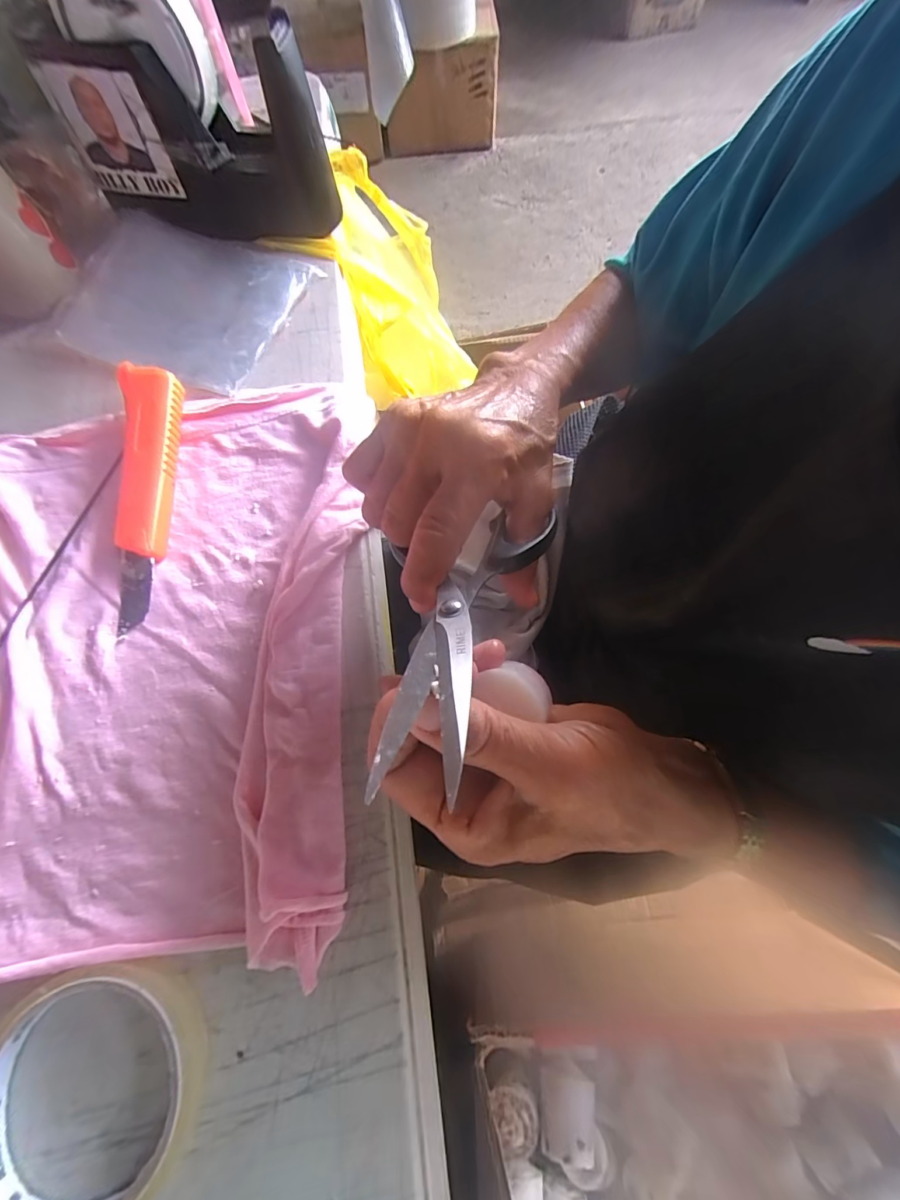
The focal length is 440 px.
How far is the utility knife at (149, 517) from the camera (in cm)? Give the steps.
Edges: (142, 365), (139, 626)
Physical size across the line of sight ≈ 15.5 cm
Apparent size = √((142 − 139)² + (626 − 365)²) = 261 px
Depth = focal length × physical size / apparent size = 440 × 15.5 / 261 = 26.1 cm
